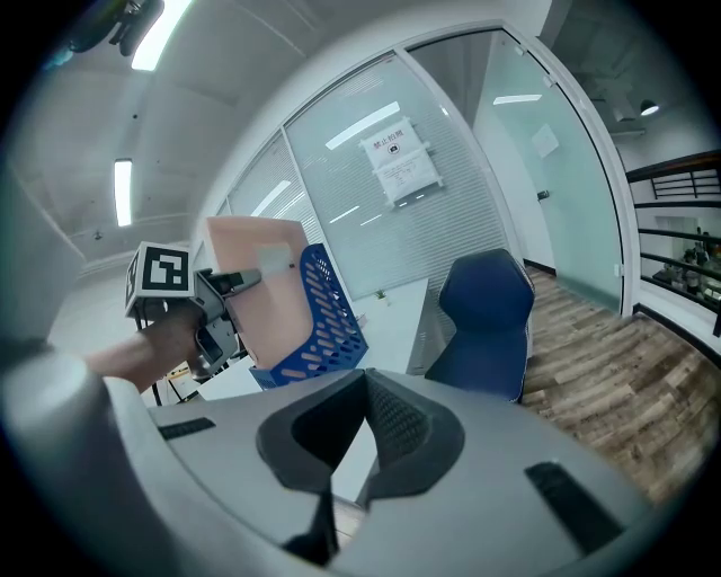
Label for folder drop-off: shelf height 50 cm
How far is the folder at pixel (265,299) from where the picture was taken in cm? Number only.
26.4
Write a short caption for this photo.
A wide-angle gripper view of an office desk, with a second gripper on an arm at the left.
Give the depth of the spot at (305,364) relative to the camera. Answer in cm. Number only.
27.5
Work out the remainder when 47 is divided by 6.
The remainder is 5.
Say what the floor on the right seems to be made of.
The floor seems to be made of wood or wood-look planks.
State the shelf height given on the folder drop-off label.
The label gives a shelf height of 50 cm.
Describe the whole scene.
A fisheye camera looks over a gripper toward a white desk in a bright office with glass partitions. On the left, a hand-held gripper with a black-and-white marker cube is near a folder and a perforated holder. A chair stands by the desk, and an open doorway leads to a railing on the right.
